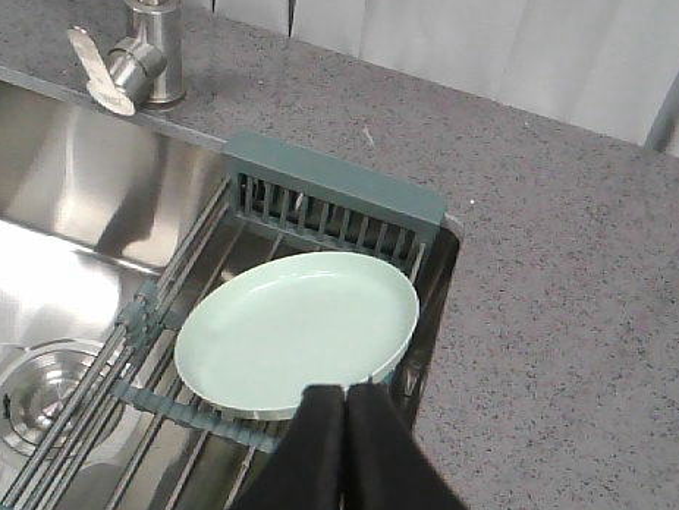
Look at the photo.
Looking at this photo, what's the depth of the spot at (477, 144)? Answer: approximately 66.3 centimeters
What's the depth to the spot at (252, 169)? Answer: approximately 59.9 centimeters
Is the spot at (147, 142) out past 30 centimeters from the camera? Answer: yep
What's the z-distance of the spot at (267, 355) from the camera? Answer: approximately 54.2 centimeters
